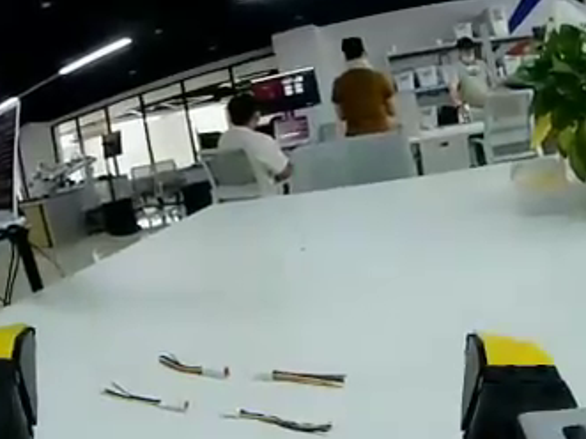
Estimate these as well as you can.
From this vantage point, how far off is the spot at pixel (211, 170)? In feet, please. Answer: 8.7 ft
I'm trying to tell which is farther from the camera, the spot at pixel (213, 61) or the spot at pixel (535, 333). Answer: The spot at pixel (213, 61)
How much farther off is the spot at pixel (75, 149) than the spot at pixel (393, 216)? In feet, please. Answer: 14.7 ft
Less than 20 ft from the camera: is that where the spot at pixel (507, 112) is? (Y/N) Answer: Y
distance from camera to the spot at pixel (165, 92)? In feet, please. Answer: 17.9 ft
